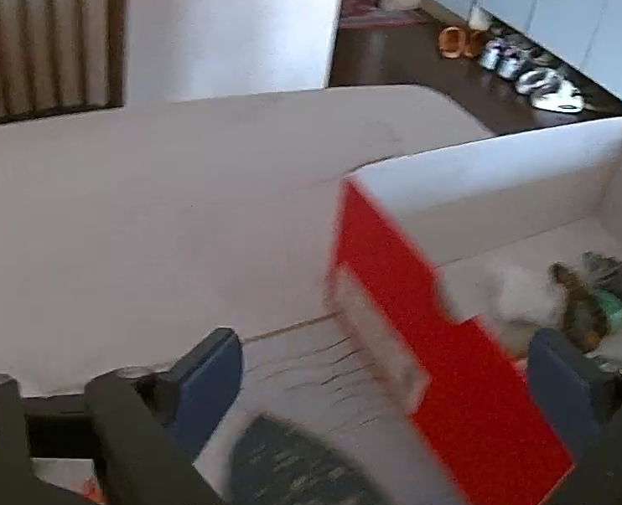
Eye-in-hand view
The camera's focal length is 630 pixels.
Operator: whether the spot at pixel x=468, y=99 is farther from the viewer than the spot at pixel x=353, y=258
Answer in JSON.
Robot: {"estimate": true}
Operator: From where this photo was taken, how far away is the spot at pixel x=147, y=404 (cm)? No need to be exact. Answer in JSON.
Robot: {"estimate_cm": 11}
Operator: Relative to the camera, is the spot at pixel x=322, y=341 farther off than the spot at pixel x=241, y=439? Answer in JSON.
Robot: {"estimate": true}
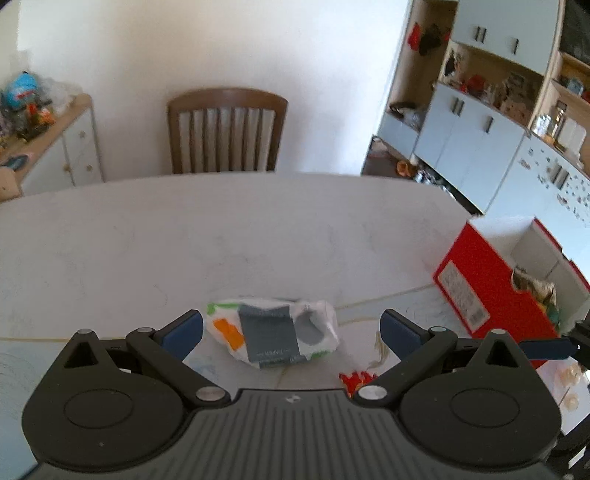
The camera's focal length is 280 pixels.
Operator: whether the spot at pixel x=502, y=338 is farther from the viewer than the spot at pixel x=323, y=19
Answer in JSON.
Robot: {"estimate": false}
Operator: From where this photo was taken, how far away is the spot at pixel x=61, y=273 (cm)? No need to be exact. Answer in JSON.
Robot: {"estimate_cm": 26}
